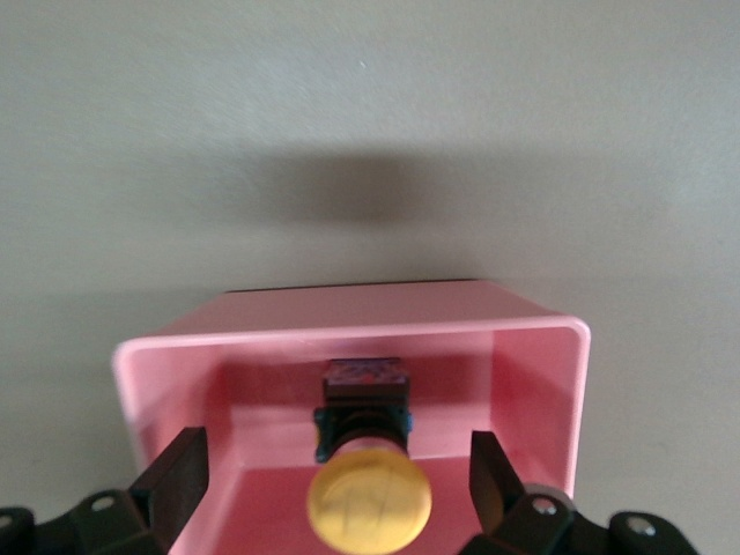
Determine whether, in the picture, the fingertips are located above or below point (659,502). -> above
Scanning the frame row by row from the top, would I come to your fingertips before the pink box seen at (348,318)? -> no
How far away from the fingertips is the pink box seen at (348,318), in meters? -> 0.048
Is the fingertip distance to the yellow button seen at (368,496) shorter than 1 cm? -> no
